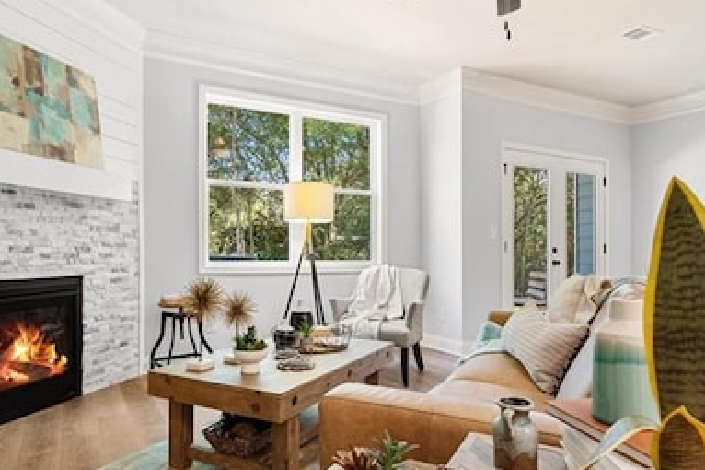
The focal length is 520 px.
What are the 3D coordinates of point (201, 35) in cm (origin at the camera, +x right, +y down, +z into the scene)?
(-122, -159, 423)

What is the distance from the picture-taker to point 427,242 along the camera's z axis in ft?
18.2

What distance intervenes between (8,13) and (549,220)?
16.9 ft

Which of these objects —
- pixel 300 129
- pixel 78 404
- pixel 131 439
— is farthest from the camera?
pixel 300 129

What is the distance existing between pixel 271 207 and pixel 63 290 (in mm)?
2015

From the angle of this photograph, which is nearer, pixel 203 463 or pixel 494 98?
pixel 203 463

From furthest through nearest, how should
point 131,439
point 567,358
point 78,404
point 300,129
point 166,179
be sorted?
point 300,129 → point 166,179 → point 78,404 → point 131,439 → point 567,358

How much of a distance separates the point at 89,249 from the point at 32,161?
0.80 metres

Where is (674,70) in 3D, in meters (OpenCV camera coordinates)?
(3.05, -1.54, 5.20)

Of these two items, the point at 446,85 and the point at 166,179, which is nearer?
the point at 166,179

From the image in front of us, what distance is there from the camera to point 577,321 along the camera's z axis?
2.43m

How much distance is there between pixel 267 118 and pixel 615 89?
3718 millimetres

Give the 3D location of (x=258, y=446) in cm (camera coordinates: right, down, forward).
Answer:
(-41, 92, 218)

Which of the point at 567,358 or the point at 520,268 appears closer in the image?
the point at 567,358

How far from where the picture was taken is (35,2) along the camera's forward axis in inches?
125

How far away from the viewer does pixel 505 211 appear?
5.44m

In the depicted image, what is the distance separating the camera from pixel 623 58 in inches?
192

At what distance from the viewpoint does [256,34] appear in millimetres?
4224

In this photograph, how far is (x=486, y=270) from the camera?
17.2ft

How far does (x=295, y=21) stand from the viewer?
4009 millimetres

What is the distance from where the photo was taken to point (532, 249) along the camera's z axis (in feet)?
18.7

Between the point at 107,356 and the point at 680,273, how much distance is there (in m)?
3.78

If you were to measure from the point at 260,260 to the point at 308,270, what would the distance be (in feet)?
1.48
